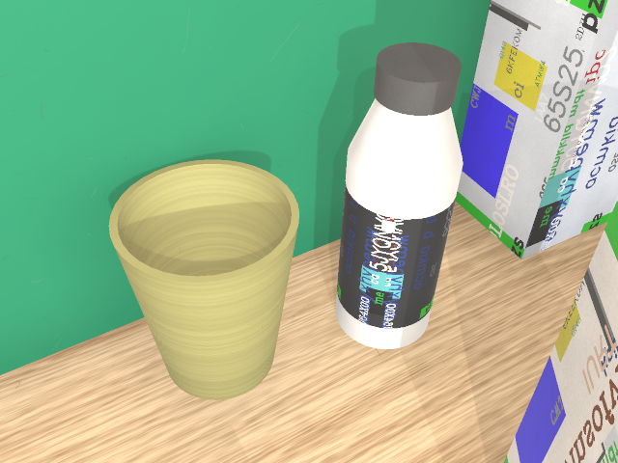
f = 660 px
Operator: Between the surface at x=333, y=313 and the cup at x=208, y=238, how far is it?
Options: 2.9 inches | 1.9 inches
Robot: 2.9 inches
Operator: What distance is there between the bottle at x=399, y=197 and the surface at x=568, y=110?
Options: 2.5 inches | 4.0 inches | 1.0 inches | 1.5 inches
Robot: 4.0 inches
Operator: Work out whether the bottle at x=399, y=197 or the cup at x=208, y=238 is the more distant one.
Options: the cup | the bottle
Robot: the cup
